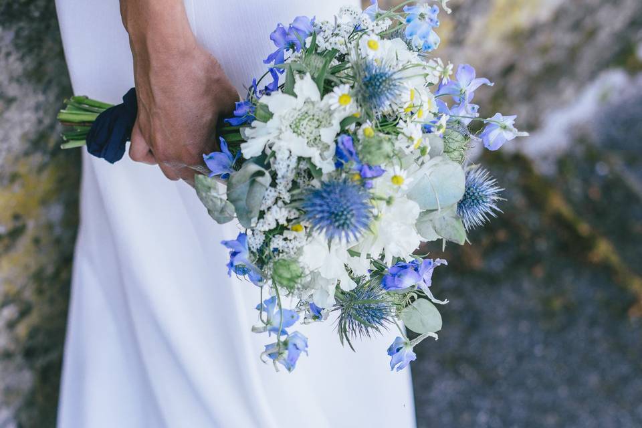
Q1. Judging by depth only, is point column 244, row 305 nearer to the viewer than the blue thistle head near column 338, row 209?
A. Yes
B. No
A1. B

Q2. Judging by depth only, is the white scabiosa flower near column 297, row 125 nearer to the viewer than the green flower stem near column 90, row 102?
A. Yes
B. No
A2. A

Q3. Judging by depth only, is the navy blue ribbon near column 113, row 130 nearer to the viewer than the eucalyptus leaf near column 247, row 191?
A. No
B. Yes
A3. A

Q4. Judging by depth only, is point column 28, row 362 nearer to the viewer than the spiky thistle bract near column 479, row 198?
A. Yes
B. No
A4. B

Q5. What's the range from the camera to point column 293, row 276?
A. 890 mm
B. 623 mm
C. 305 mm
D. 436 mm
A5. B

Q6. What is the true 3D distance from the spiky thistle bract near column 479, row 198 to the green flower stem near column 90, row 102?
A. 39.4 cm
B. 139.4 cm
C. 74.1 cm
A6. A

